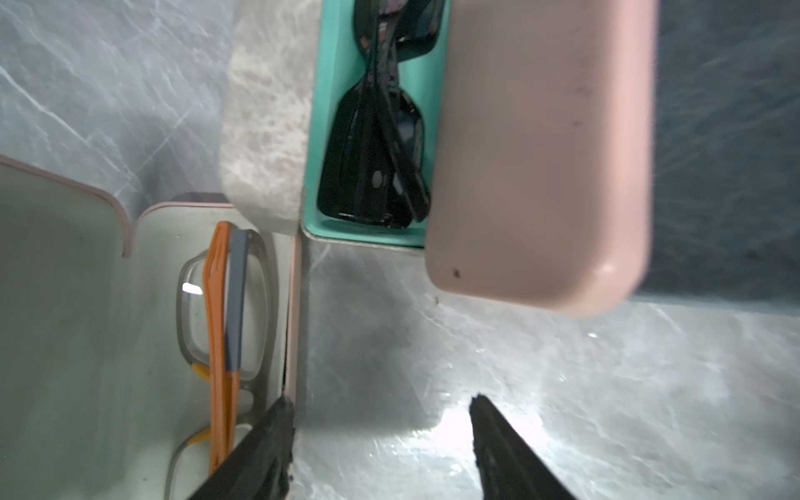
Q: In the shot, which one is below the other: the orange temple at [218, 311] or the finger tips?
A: The finger tips
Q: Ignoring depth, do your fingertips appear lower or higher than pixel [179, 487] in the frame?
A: Higher
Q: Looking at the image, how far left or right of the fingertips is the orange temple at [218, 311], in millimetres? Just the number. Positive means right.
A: -69
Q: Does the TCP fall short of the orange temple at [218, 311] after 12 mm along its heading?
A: Yep
